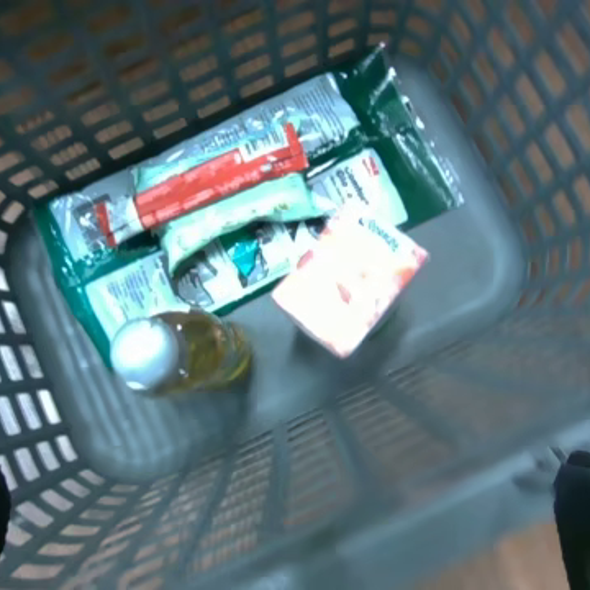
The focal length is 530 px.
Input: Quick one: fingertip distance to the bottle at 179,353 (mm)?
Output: 150 millimeters
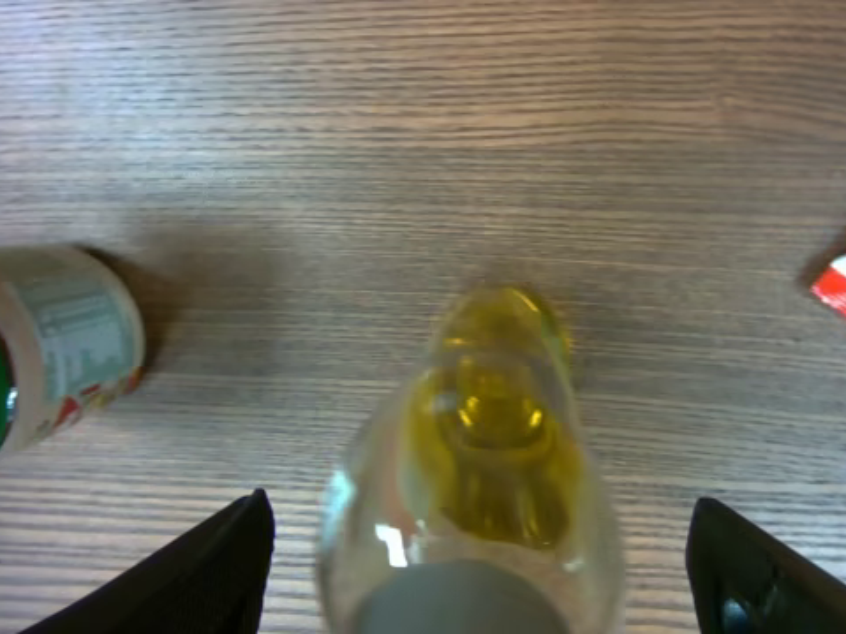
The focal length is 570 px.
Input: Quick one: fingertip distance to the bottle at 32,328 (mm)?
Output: 150 millimeters
